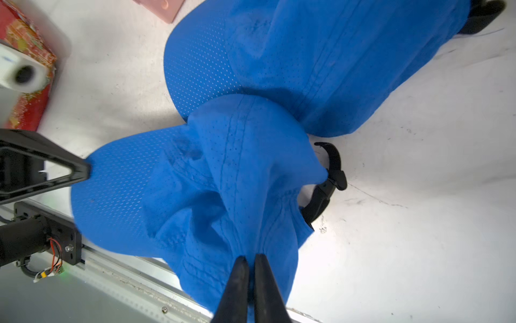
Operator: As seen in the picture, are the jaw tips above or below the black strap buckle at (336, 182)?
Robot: below
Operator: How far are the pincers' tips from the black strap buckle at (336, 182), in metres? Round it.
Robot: 0.12 m
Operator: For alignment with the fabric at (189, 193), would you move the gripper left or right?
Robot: left
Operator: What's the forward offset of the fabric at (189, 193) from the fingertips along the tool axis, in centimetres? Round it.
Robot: 6 cm
